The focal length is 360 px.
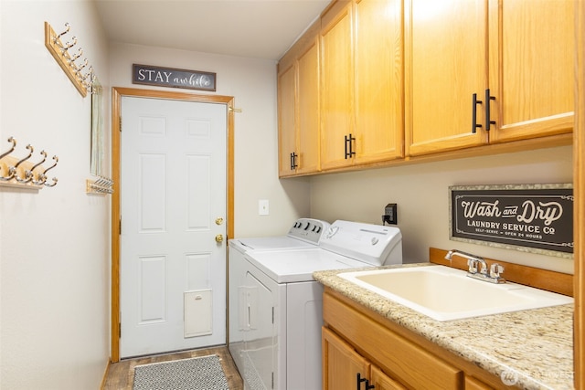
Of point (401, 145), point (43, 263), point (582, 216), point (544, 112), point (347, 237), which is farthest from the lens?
point (347, 237)

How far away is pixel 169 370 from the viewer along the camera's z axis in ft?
8.40

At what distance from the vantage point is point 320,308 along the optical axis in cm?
163

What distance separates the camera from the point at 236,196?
300 centimetres

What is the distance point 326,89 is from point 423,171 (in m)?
0.75

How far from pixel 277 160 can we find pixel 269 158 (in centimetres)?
7

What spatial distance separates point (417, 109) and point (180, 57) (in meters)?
2.12

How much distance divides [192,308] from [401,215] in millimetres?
1823

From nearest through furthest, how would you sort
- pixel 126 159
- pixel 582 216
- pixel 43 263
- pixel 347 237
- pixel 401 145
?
1. pixel 582 216
2. pixel 43 263
3. pixel 401 145
4. pixel 347 237
5. pixel 126 159

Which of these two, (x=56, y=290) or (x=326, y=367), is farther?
(x=326, y=367)

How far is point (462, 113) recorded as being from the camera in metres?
1.22

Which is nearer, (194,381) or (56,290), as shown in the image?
(56,290)

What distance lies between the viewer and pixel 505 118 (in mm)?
1075

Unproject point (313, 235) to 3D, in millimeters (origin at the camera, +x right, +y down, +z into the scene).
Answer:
(147, 288, 2594)

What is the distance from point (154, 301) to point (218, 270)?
0.53 metres

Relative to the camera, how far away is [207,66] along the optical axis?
2.93m

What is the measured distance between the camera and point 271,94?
122 inches

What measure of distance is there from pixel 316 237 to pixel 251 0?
61.1 inches

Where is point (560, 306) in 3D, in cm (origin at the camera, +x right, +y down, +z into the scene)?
(80, 33, 108)

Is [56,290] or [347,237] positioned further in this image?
[347,237]

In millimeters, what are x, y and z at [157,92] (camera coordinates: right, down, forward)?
(-1037, -788, 2783)

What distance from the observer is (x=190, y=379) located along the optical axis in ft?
7.98

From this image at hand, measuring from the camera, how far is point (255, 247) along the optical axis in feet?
8.11
